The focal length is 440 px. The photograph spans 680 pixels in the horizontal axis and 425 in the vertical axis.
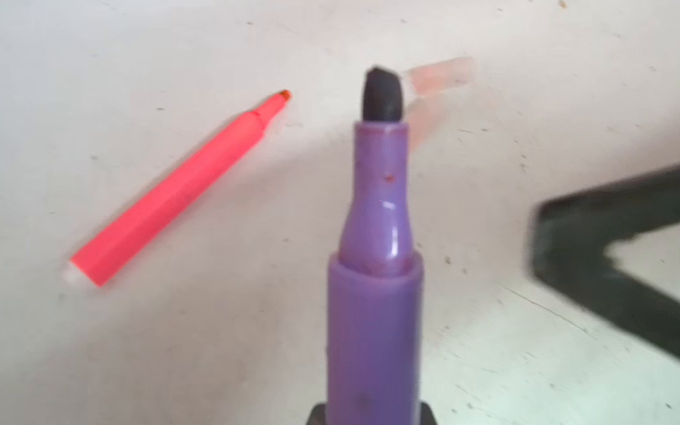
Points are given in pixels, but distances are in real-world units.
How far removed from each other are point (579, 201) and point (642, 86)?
0.898 feet

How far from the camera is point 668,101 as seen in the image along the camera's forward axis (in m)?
0.286

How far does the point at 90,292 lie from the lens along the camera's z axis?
0.183m

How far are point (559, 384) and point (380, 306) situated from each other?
0.181 m

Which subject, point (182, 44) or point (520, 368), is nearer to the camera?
point (520, 368)

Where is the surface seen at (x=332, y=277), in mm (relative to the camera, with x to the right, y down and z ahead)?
(-1, 8, 64)

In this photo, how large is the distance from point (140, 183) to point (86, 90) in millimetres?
54

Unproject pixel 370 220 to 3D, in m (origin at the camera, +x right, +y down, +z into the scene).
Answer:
(0.005, 0.001, 0.061)

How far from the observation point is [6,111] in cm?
20.5

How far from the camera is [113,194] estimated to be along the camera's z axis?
19.9cm

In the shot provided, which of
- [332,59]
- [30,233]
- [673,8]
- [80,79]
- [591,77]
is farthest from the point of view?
[673,8]

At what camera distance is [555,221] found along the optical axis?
8.4 cm

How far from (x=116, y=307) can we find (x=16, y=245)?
4.7 centimetres

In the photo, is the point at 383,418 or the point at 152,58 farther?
the point at 152,58

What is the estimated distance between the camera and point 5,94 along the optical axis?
0.208m

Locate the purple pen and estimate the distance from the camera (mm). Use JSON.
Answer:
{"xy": [371, 273], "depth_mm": 61}

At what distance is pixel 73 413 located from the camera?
168 millimetres

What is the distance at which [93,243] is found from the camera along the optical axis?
17.7cm
